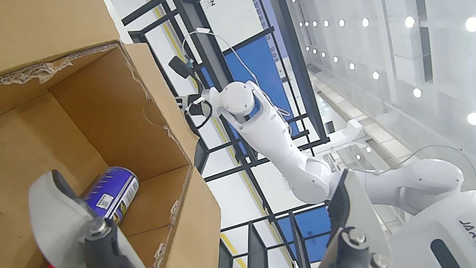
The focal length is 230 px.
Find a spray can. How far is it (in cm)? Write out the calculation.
Pixel: (113, 192)
Endpoints: (94, 182), (130, 202)
Apparent size = √((130 - 94)² + (202 - 182)²) = 41 px
Actual size ≈ 6.3 cm
Distance = focal length · actual size / apparent size = 230 · 6.3 / 41 = 35.3 cm
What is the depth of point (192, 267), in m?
0.30
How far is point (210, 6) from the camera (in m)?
2.59
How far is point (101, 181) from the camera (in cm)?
35.4
